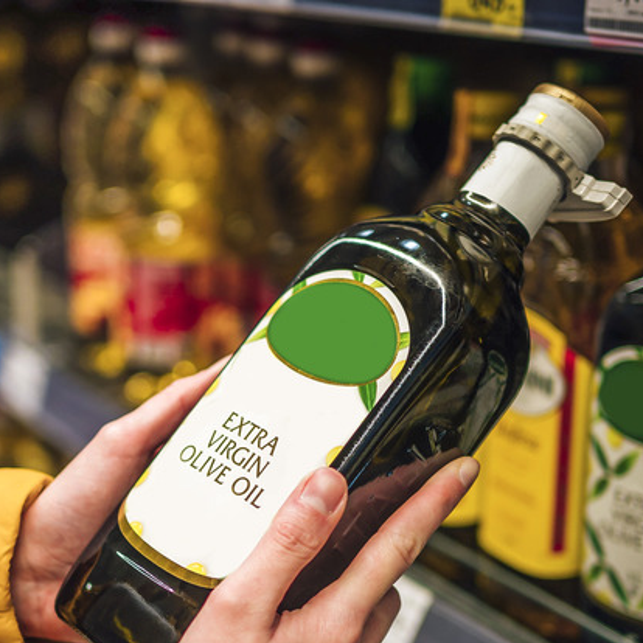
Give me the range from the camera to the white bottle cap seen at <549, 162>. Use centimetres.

74.6 centimeters

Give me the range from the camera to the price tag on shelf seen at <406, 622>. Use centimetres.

93.5 centimeters

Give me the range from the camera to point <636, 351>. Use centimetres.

85.5 centimeters

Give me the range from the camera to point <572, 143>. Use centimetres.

74.4 centimeters

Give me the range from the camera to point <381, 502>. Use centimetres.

75.7 centimeters

